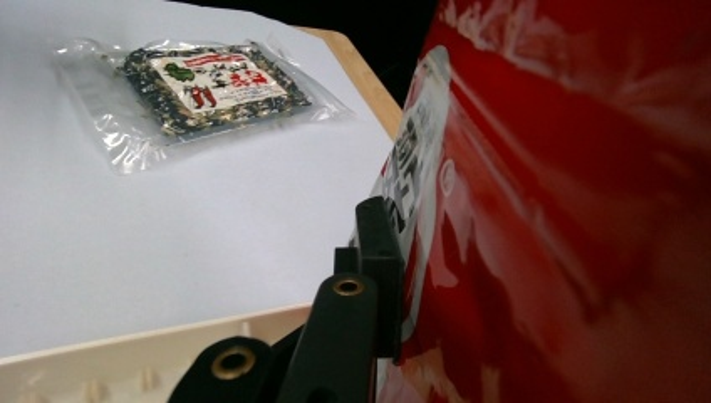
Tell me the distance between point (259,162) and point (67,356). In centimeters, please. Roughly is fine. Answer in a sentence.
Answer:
A straight line from point (259,162) to point (67,356) would be 23 centimeters long.
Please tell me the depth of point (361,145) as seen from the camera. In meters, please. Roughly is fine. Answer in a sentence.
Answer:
From the lens, point (361,145) is about 0.44 meters away.
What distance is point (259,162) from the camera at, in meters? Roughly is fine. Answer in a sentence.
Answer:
From where the picture was taken, point (259,162) is about 0.37 meters away.
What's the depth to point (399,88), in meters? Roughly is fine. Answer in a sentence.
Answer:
In camera coordinates, point (399,88) has a depth of 1.63 meters.
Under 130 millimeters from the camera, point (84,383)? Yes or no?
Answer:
no
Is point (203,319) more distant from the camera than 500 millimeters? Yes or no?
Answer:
no
